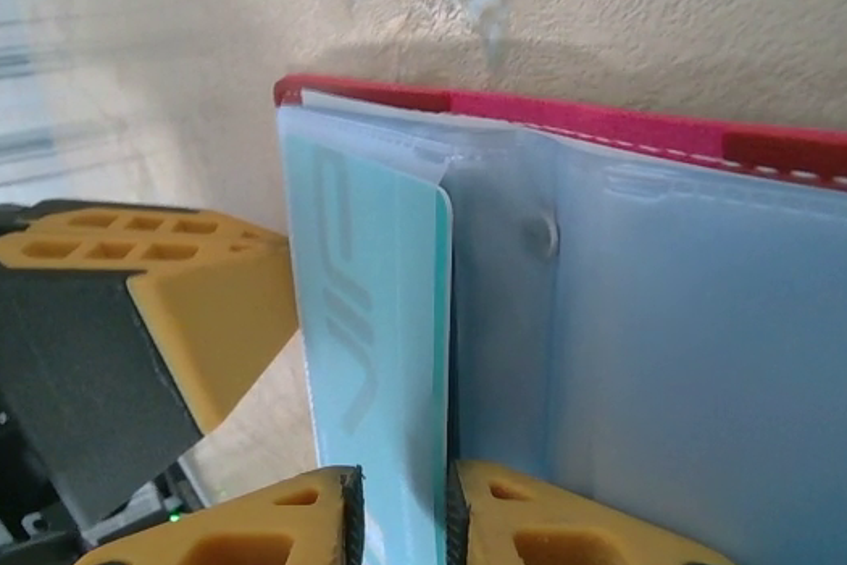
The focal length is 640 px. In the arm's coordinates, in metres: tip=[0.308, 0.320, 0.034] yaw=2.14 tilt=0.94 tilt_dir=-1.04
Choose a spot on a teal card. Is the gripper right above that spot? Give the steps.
Teal card: at (375, 317)
Spot straight below the gripper: (427, 480)
Gap right in the picture ≈ -0.015 m
Gap up in the picture ≈ 0.021 m
Picture right, in the arm's axes = (cos(yaw), sin(yaw)) = (cos(2.14), sin(2.14)) = (-0.539, 0.842)
Picture up, in the arm's axes = (-sin(yaw), cos(yaw)) = (-0.842, -0.539)
Move = gap right × picture right + gap up × picture up = -0.015 × (-0.539, 0.842) + 0.021 × (-0.842, -0.539) = (-0.010, -0.024) m
New position = tip + move = (0.308, 0.320) + (-0.010, -0.024) = (0.298, 0.296) m
Distance to move = √((-0.010)² + (-0.024)²) = 0.026 m
Lined up (within 0.02 m)? 0.026 ≥ 0.02, so no
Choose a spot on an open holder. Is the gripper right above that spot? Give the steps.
Open holder: at (728, 365)
Spot straight below the gripper: (427, 480)
Gap right in the picture ≈ 0.035 m
Gap up in the picture ≈ 0.036 m
Picture right, in the arm's axes = (cos(yaw), sin(yaw)) = (cos(2.14), sin(2.14)) = (-0.539, 0.842)
Picture up, in the arm's axes = (-sin(yaw), cos(yaw)) = (-0.842, -0.539)
Move = gap right × picture right + gap up × picture up = 0.035 × (-0.539, 0.842) + 0.036 × (-0.842, -0.539) = (-0.049, 0.010) m
New position = tip + move = (0.308, 0.320) + (-0.049, 0.010) = (0.259, 0.330) m
Distance to move = √((-0.049)² + 0.010²) = 0.050 m
Lined up (within 0.02 m)? 0.050 ≥ 0.02, so no
